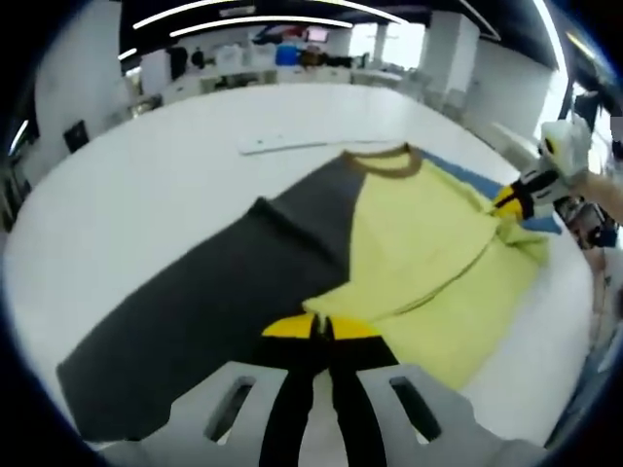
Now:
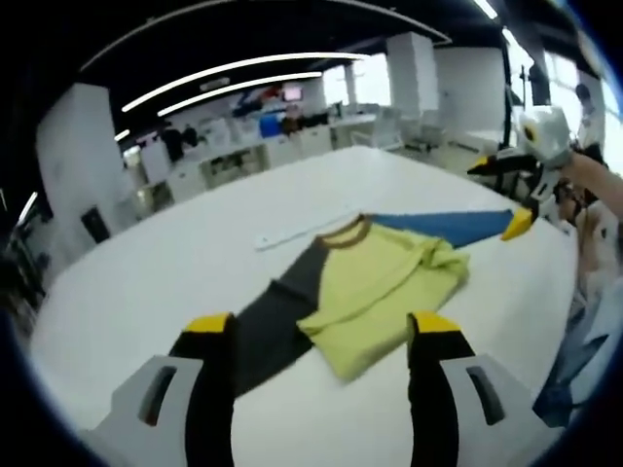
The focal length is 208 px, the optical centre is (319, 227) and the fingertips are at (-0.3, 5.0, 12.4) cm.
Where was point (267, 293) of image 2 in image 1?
[248, 218]
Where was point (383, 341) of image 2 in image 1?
[463, 348]
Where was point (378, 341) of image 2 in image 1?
[456, 347]
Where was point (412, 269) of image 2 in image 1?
[488, 241]
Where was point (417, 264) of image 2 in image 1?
[493, 234]
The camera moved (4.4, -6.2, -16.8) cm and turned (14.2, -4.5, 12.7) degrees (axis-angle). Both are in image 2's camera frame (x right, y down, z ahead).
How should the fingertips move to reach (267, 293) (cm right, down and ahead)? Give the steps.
Match in image 1: (248, 218)
Lens distortion: small
Corrected for the turn = (248, 218) rotated by (-14.2, 4.5, -12.7) degrees = (269, 284)
Parallax in y = 284 − 293 = -9 px, too small to triangulate
Estimated depth ≈ 34.3 cm
Right of the camera ≈ -9.2 cm
Down from the camera ≈ 11.5 cm
Offset = (right, down, depth) − fingertips = (-9.2, 11.5, 34.3) − (-0.3, 5.0, 12.4) = (-8.9, 6.5, 21.9) cm
If I closed now, would that point be between the fingertips? no
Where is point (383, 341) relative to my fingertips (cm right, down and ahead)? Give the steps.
Match in image 1: (463, 348)
Lens distortion: too large to triangulate
Estimated depth ≈ 23.2 cm
Right of the camera ≈ 8.3 cm
Down from the camera ≈ 14.8 cm
Offset = (right, down, depth) − fingertips = (8.3, 14.8, 23.2) − (-0.3, 5.0, 12.4) = (8.6, 9.8, 10.8) cm
If I closed now, would that point be between the fingertips? no
